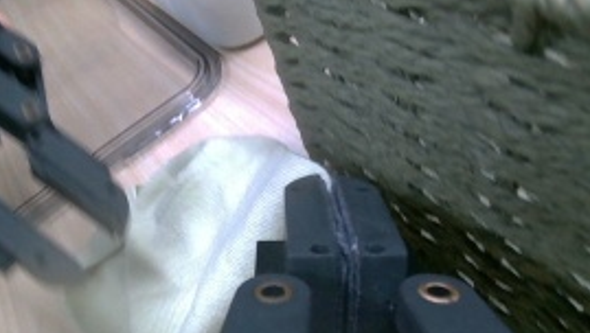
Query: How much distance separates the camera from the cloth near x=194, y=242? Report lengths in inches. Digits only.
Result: 5.0
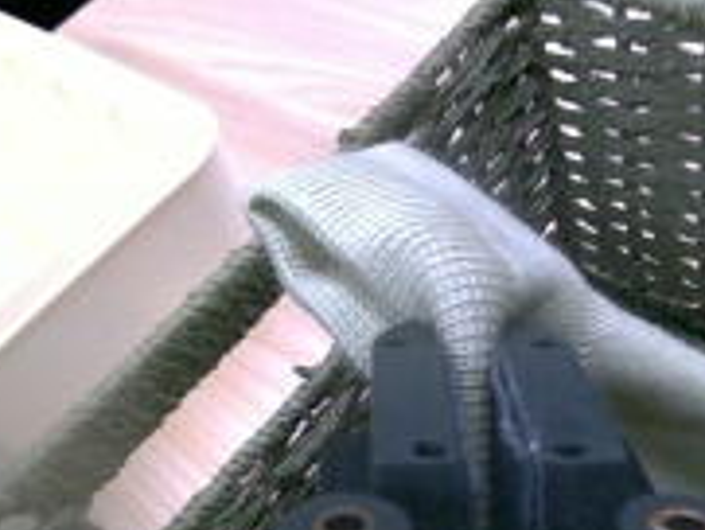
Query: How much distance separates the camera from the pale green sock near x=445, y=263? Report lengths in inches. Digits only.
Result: 4.7
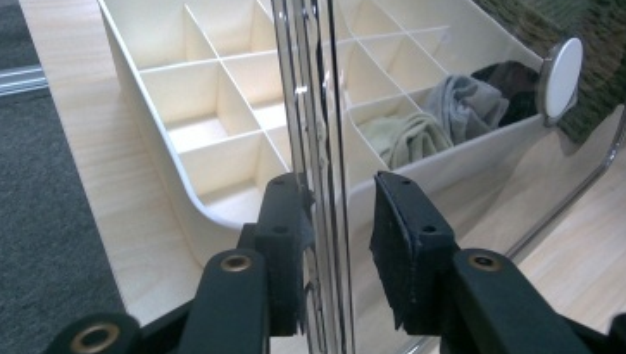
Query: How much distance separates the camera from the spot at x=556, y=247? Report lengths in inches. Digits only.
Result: 11.4
